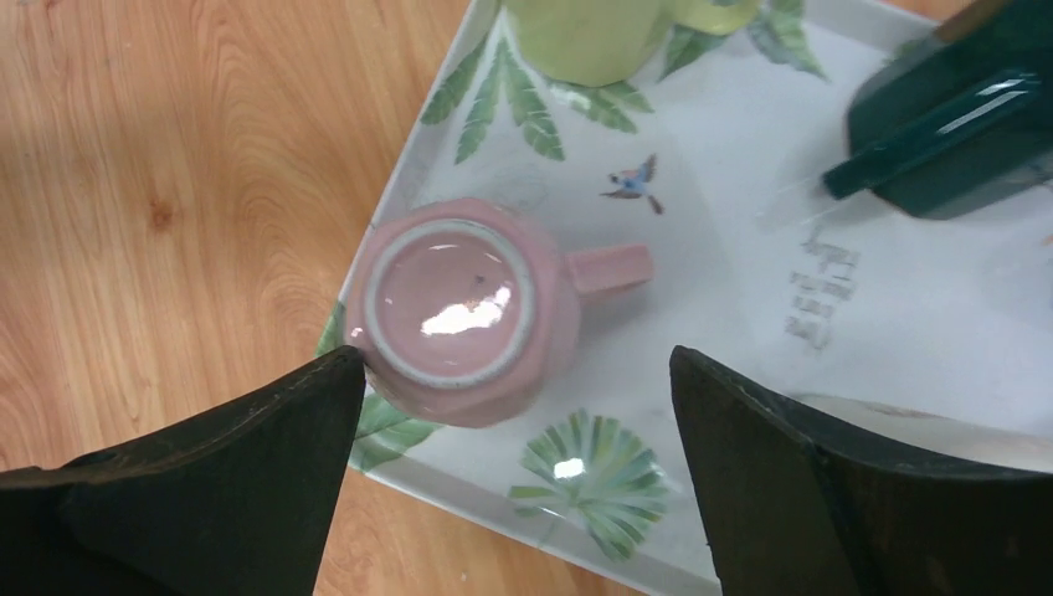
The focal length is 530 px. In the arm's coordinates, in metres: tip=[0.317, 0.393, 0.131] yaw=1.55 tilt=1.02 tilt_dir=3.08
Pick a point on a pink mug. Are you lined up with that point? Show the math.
Pink mug: at (470, 292)
Going straight down, the gripper lands at: (500, 359)
Offset right in the image ≈ -0.008 m
Offset up in the image ≈ 0.019 m
Image right, in the arm's axes = (cos(yaw), sin(yaw)) = (cos(1.55), sin(1.55)) = (0.021, 1.000)
Image up, in the arm's axes = (-sin(yaw), cos(yaw)) = (-1.000, 0.021)
Move = offset right × image right + offset up × image up = -0.008 × (0.021, 1.000) + 0.019 × (-1.000, 0.021) = (-0.019, -0.008) m
Goal = tip + move = (0.317, 0.393) + (-0.019, -0.008) = (0.298, 0.385) m
Distance to move = √((-0.019)² + (-0.008)²) = 0.021 m
Lined up (within 0.02 m)? 0.021 ≥ 0.02, so no
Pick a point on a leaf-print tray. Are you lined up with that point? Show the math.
Leaf-print tray: at (568, 477)
Going straight down, the gripper lands at: (500, 359)
Offset right in the image ≈ 0.032 m
Offset up in the image ≈ -0.052 m
Image right, in the arm's axes = (cos(yaw), sin(yaw)) = (cos(1.55), sin(1.55)) = (0.021, 1.000)
Image up, in the arm's axes = (-sin(yaw), cos(yaw)) = (-1.000, 0.021)
Move = offset right × image right + offset up × image up = 0.032 × (0.021, 1.000) + (-0.052) × (-1.000, 0.021) = (0.053, 0.031) m
Goal = tip + move = (0.317, 0.393) + (0.053, 0.031) = (0.370, 0.424) m
Distance to move = √(0.053² + 0.031²) = 0.061 m
Lined up (within 0.02 m)? 0.061 ≥ 0.02, so no
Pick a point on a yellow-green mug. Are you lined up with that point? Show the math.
Yellow-green mug: at (586, 40)
Going straight down, the gripper lands at: (500, 359)
Offset right in the image ≈ 0.039 m
Offset up in the image ≈ 0.143 m
Image right, in the arm's axes = (cos(yaw), sin(yaw)) = (cos(1.55), sin(1.55)) = (0.021, 1.000)
Image up, in the arm's axes = (-sin(yaw), cos(yaw)) = (-1.000, 0.021)
Move = offset right × image right + offset up × image up = 0.039 × (0.021, 1.000) + 0.143 × (-1.000, 0.021) = (-0.142, 0.042) m
Goal = tip + move = (0.317, 0.393) + (-0.142, 0.042) = (0.175, 0.435) m
Distance to move = √((-0.142)² + 0.042²) = 0.148 m
Lined up (within 0.02 m)? 0.148 ≥ 0.02, so no
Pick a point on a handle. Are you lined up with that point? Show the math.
Handle: at (962, 117)
Going straight down, the gripper lands at: (500, 359)
Offset right in the image ≈ 0.170 m
Offset up in the image ≈ 0.089 m
Image right, in the arm's axes = (cos(yaw), sin(yaw)) = (cos(1.55), sin(1.55)) = (0.021, 1.000)
Image up, in the arm's axes = (-sin(yaw), cos(yaw)) = (-1.000, 0.021)
Move = offset right × image right + offset up × image up = 0.170 × (0.021, 1.000) + 0.089 × (-1.000, 0.021) = (-0.085, 0.172) m
Goal = tip + move = (0.317, 0.393) + (-0.085, 0.172) = (0.232, 0.565) m
Distance to move = √((-0.085)² + 0.172²) = 0.192 m
Lined up (within 0.02 m)? 0.192 ≥ 0.02, so no
